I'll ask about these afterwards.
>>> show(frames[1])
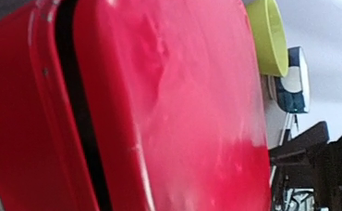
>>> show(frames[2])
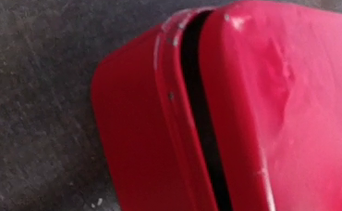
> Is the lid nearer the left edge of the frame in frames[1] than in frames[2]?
Yes.
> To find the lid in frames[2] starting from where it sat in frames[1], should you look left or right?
Right.
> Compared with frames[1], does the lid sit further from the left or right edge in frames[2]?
Left.
